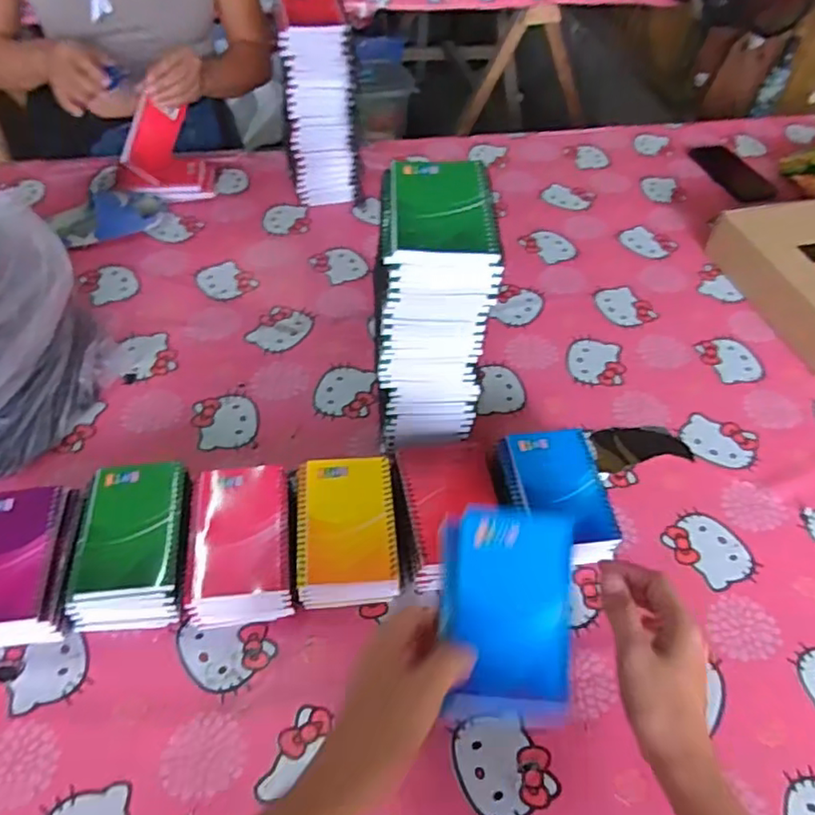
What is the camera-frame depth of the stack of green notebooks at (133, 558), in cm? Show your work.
Edge pixels: (131, 465), (120, 630)
True size across the view ≈ 15.4 cm
Apparent size = √((131 - 120)² + (630 - 465)²) = 165 px
Focal length ≈ 620 px
Depth = focal length · true size / apparent size = 620 · 15.4 / 165 = 57.9 cm
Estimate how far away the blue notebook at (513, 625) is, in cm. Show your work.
Edge pixels: (506, 508), (503, 716)
True size across the view ≈ 14.7 cm
Apparent size = √((506 - 503)² + (716 - 508)²) = 208 px
Depth = focal length · true size / apparent size = 620 · 14.7 / 208 = 43.8 cm
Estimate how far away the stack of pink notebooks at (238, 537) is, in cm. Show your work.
Edge pixels: (239, 468), (239, 625)
True size across the view ≈ 14.8 cm
Apparent size = 625 - 468 = 157 px
Depth = focal length · true size / apparent size = 620 · 14.8 / 157 = 58.4 cm
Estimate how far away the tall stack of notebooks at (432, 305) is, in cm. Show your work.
Edge pixels: (439, 162), (439, 440)
True size across the view ≈ 27.5 cm
Apparent size = 440 - 162 = 278 px
Depth = focal length · true size / apparent size = 620 · 27.5 / 278 = 61.3 cm
